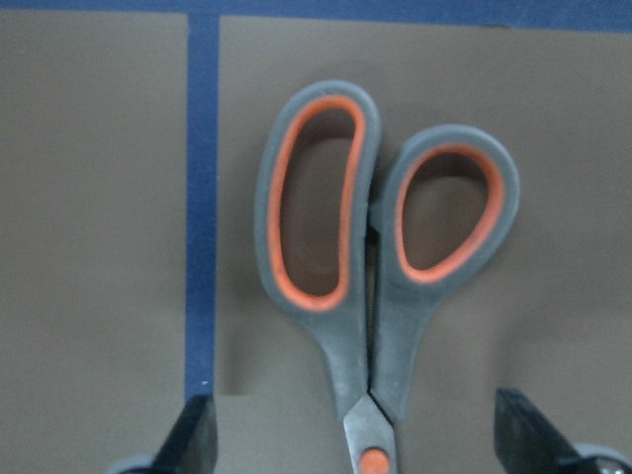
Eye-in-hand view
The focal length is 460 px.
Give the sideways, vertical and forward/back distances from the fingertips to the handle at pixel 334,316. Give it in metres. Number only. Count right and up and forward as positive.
-0.007, +0.035, -0.014
